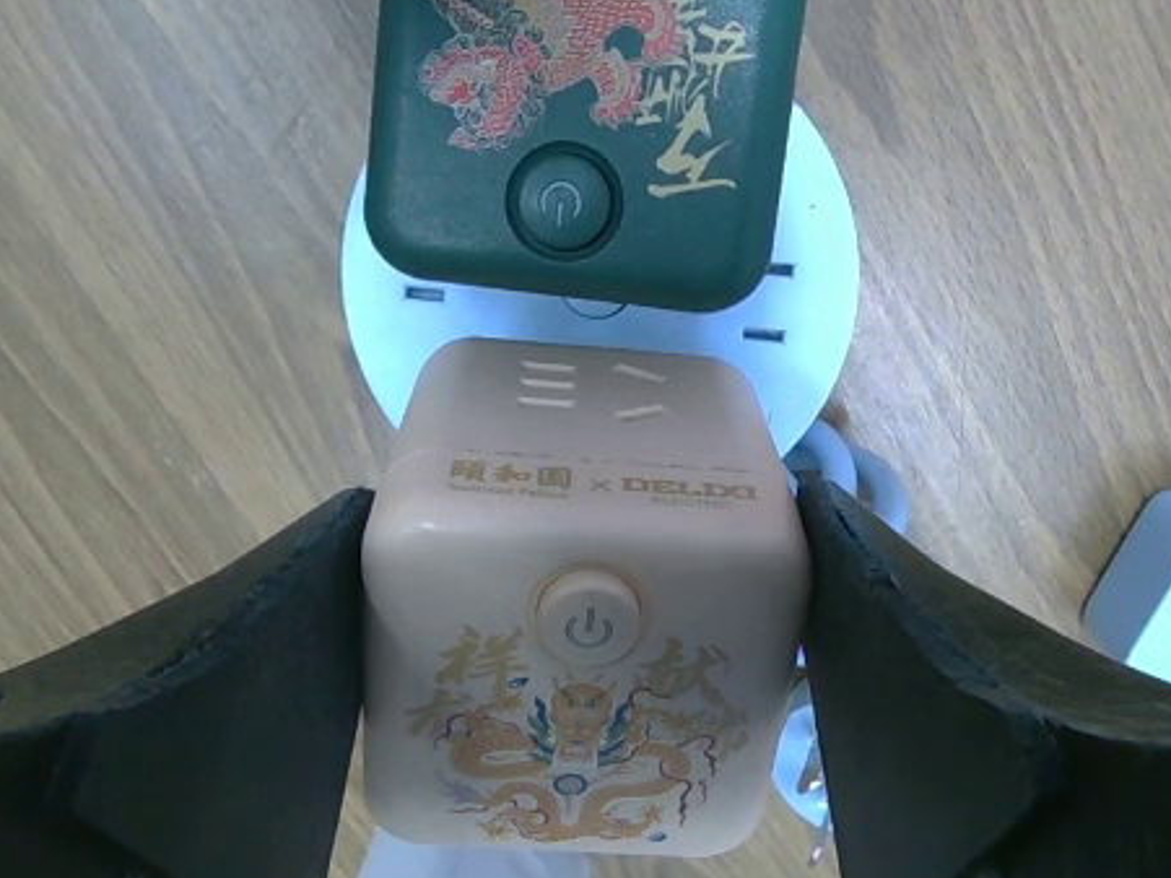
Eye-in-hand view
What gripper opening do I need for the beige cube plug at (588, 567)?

2.1 inches.

